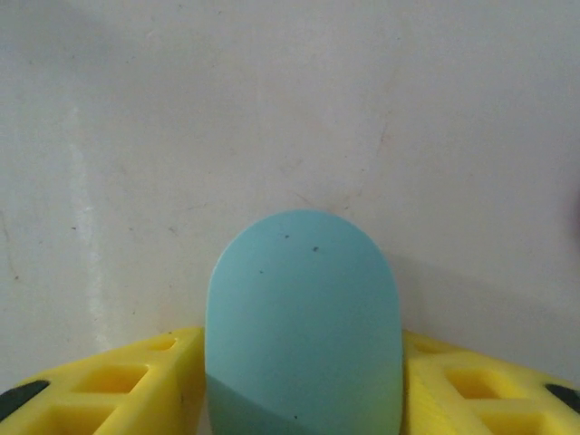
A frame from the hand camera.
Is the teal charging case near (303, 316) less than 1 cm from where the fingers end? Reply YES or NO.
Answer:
NO.
